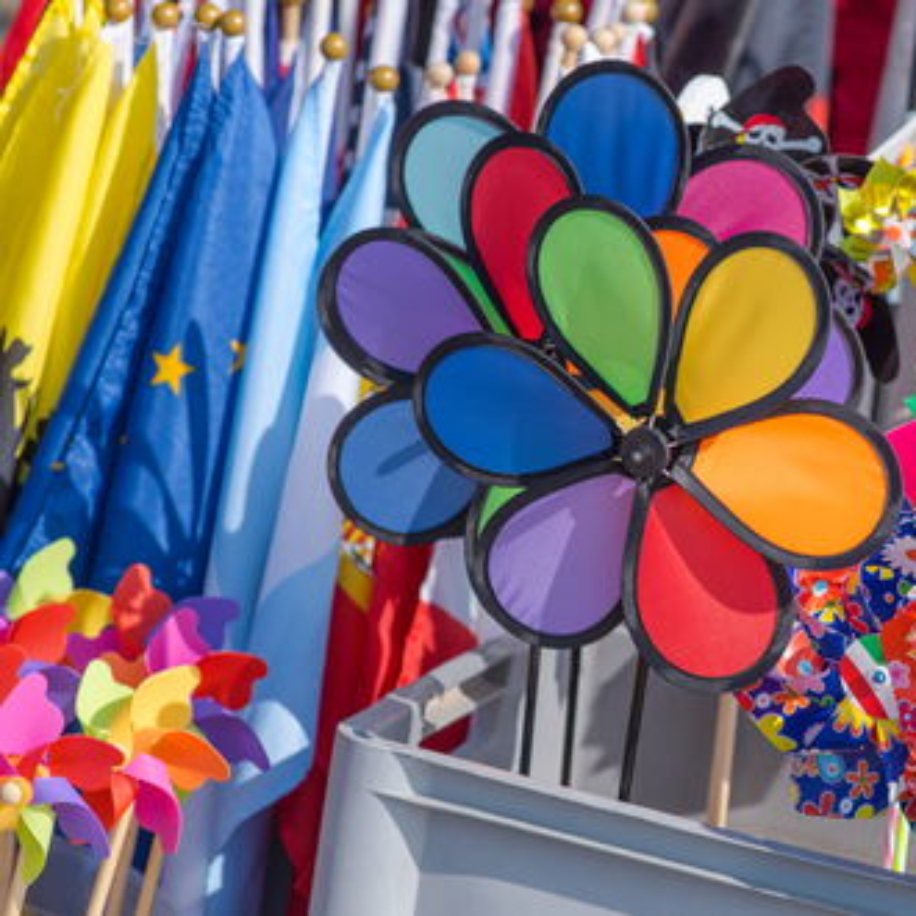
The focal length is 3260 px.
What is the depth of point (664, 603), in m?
1.736
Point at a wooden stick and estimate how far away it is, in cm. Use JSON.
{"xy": [720, 761], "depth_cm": 204.8}
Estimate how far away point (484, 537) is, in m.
1.764
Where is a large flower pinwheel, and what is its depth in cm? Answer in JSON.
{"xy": [659, 448], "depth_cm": 174.1}
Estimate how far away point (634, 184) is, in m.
1.832
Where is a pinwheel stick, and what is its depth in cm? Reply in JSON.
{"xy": [570, 709], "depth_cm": 191.2}
